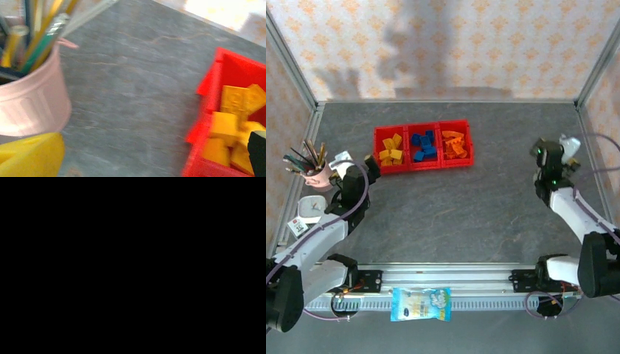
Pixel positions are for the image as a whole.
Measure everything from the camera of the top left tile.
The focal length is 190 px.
From the wrist camera view, is the pink pen cup at [29, 101] on the gripper's left side?
yes
What's the approach-axis offset to the pink pen cup at [29, 101] from the fingertips? Tell me briefly.
Something like 73 millimetres.
